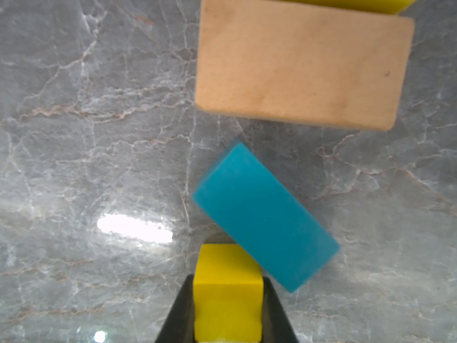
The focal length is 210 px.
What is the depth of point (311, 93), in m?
0.06
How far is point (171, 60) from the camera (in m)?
0.09
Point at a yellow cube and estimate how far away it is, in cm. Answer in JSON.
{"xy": [228, 281], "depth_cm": 7.9}
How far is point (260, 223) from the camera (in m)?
0.07
